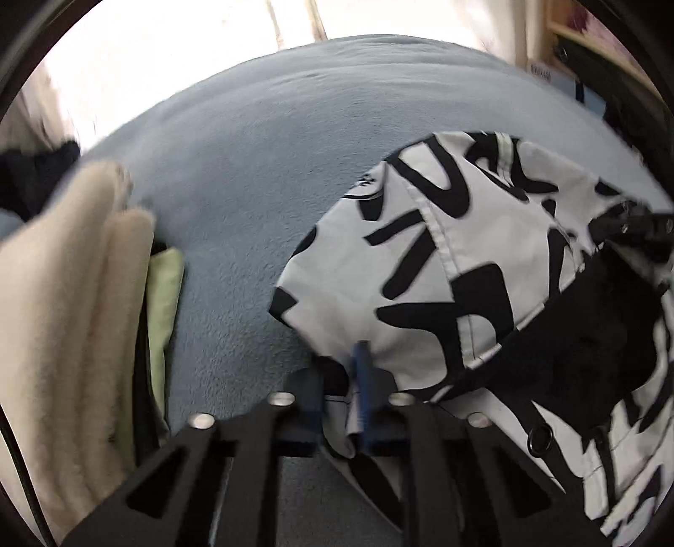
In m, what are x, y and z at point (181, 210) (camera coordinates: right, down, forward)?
(-0.105, -0.050, 0.149)

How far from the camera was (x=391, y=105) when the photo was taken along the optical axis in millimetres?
183

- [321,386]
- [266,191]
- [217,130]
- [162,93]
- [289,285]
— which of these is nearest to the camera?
[321,386]

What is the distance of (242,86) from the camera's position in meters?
0.266

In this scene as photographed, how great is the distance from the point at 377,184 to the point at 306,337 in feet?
0.292

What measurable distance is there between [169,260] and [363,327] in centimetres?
11.2

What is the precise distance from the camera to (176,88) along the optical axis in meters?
0.400

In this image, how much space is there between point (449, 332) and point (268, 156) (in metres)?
0.157

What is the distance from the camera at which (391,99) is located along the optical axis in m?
0.190

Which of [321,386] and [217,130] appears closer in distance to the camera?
[321,386]

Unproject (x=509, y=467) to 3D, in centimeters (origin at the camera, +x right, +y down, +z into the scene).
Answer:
(4.7, 5.0, 4.5)

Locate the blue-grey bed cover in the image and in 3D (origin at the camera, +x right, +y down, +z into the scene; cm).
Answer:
(252, 189), at (-5.1, -5.8, 14.7)

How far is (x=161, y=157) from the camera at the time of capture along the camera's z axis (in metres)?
0.195

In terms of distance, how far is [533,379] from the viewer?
0.096 m

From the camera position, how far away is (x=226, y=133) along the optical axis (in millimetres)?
192

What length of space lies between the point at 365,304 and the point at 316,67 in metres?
0.358

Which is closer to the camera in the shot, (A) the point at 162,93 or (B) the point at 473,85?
(B) the point at 473,85

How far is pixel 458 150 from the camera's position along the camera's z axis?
0.468 ft
